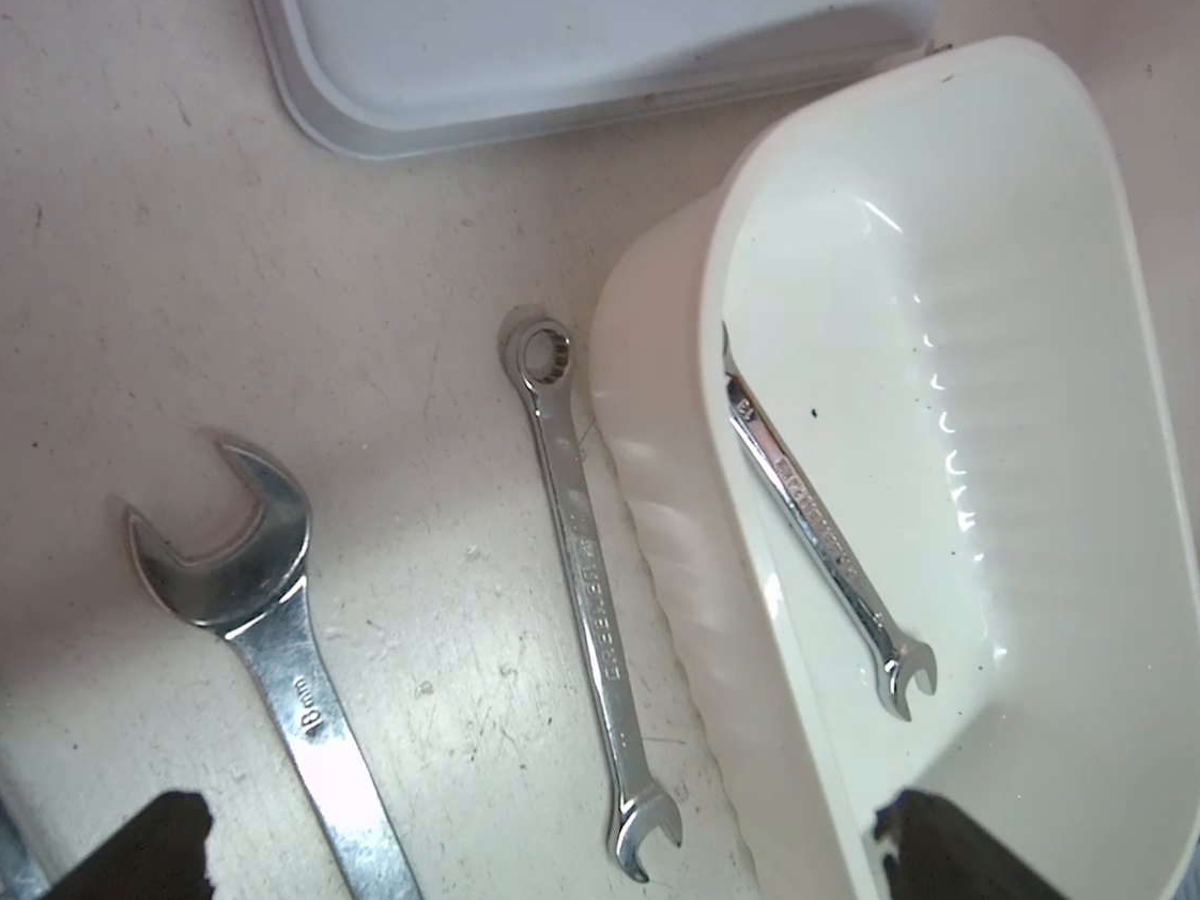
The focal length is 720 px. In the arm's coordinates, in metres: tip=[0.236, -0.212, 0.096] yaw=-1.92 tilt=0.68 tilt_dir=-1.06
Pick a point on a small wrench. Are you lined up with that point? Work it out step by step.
Small wrench: at (647, 808)
Where the gripper would land, going straight down: (376, 668)
Error right in the picture ≈ 0.076 m
Error up in the picture ≈ -0.046 m
Picture right, in the arm's axes = (cos(yaw), sin(yaw)) = (cos(-1.92), sin(-1.92)) = (-0.342, -0.940)
Picture up, in the arm's axes = (-sin(yaw), cos(yaw)) = (0.940, -0.342)
Move = error right × picture right + error up × picture up = 0.076 × (-0.342, -0.940) + (-0.046) × (0.940, -0.342) = (-0.069, -0.056) m
Goal = tip + move = (0.236, -0.212) + (-0.069, -0.056) = (0.167, -0.268) m
Length of the move = √((-0.069)² + (-0.056)²) = 0.089 m
Lined up (within 0.02 m)? 0.089 ≥ 0.02, so no
